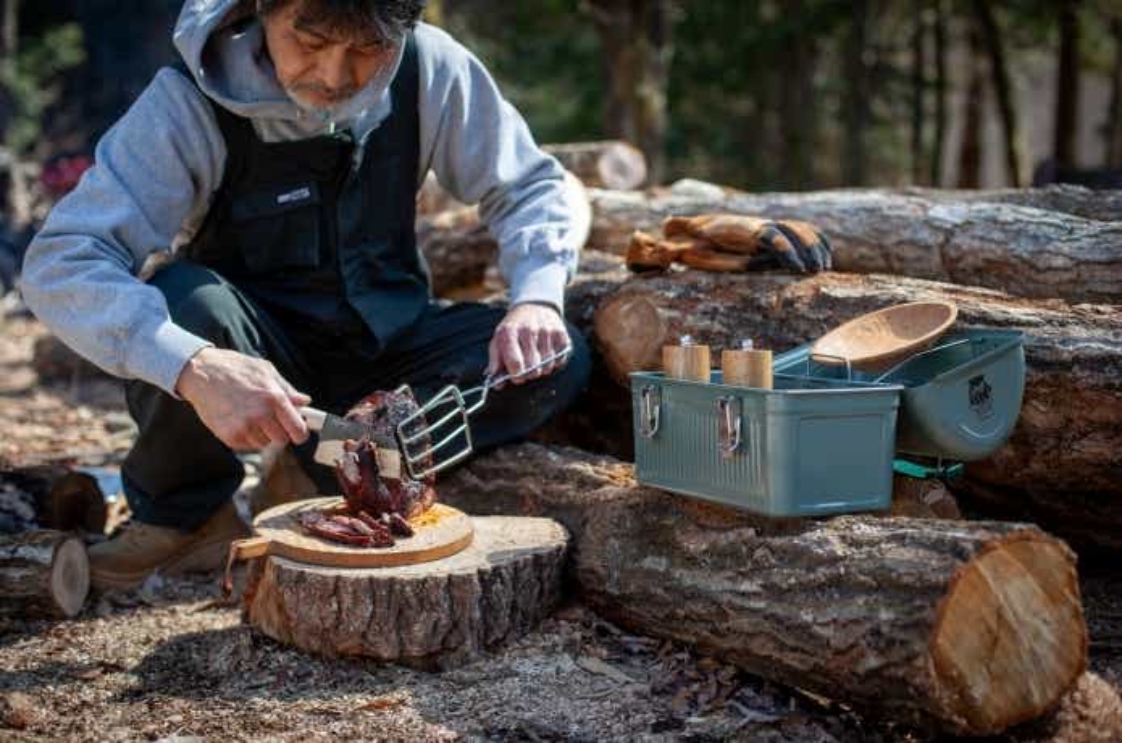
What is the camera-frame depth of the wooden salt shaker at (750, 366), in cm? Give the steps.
Edge pixels: (720, 366), (773, 366)
Real span parallel to the image plane ≈ 12.0 cm
Span in pixels = 773 - 720 = 53 px
Focal length ≈ 1230 px
Distance from the camera = focal length · real span / span in pixels = 1230 · 12.0 / 53 = 278.5 cm
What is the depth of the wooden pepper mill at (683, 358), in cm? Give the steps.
Edge pixels: (661, 358), (711, 358)
Real span parallel to the image plane ≈ 11.8 cm
Span in pixels = 711 - 661 = 50 px
Distance from the camera = focal length · real span / span in pixels = 1230 · 11.8 / 50 = 290.3 cm
